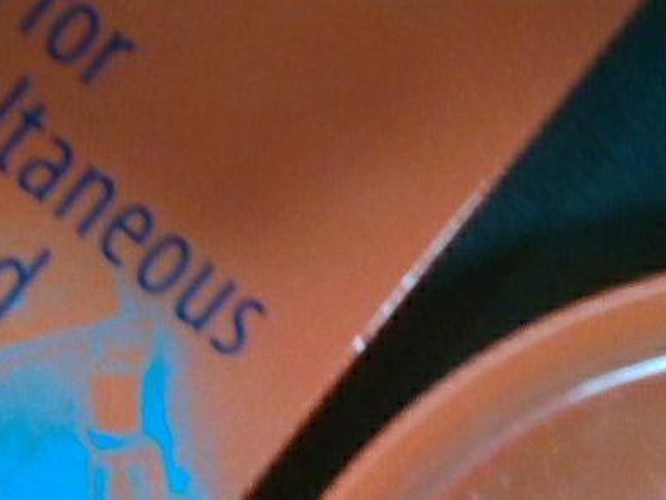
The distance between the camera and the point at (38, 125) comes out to 6 inches.
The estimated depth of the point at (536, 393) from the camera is 6 inches.
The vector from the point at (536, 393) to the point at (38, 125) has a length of 3 inches.
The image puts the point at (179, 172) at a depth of 6 inches.
